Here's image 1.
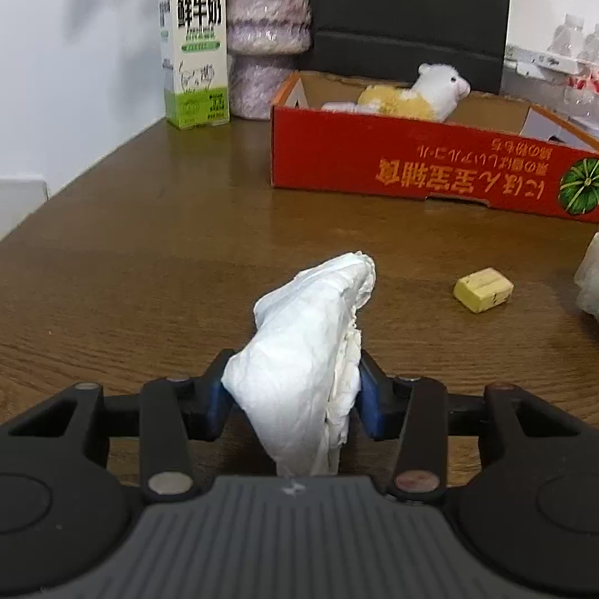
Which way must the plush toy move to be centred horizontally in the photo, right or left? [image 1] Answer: left
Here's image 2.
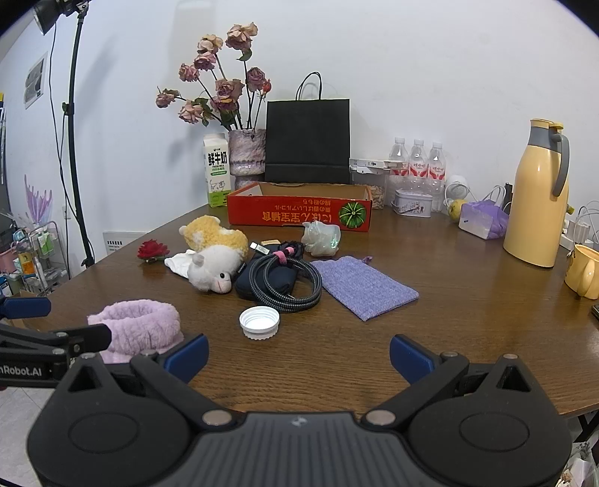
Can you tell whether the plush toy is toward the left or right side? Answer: left
